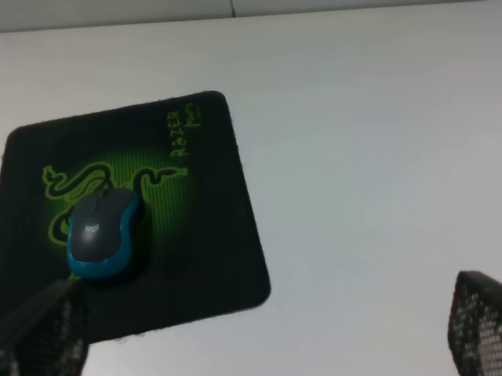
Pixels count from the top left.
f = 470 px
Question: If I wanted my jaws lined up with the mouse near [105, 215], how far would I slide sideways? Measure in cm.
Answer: left 13

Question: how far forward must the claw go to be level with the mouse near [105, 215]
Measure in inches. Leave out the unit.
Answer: 11

